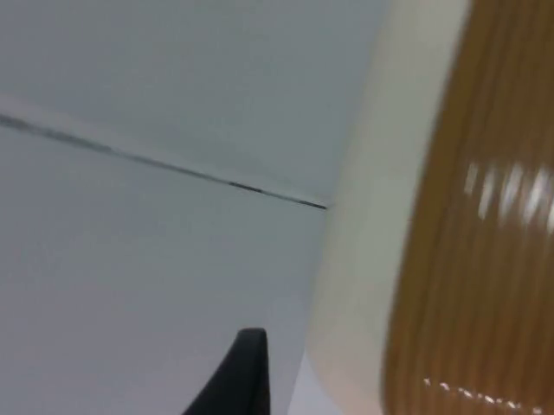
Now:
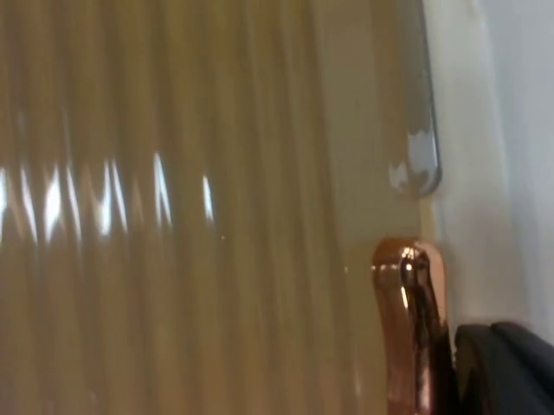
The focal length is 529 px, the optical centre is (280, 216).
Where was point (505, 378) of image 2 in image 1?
on the gripper
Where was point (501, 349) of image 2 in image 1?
on the gripper
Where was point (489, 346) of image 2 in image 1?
on the gripper
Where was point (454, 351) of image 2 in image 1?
on the gripper
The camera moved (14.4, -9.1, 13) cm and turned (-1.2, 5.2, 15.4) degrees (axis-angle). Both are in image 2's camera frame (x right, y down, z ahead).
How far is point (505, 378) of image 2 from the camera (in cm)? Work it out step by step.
Same point in image 1: it moves with the camera, so can't triangulate
Depth by eye ~ 9.1 cm
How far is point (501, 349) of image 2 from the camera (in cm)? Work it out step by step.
Same point in image 1: it moves with the camera, so can't triangulate
Depth by eye ~ 10.2 cm
